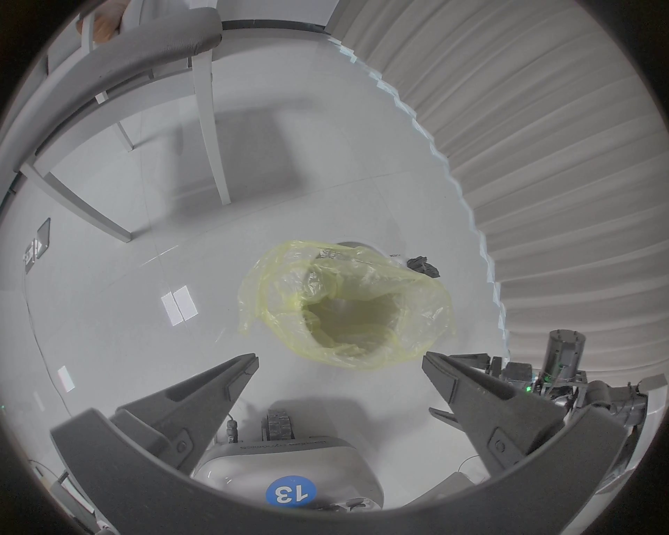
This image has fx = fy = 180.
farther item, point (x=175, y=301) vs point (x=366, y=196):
point (x=366, y=196)
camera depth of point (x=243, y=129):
521 millimeters
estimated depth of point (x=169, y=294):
376 millimeters
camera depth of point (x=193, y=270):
412 millimeters
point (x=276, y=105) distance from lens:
590 millimeters
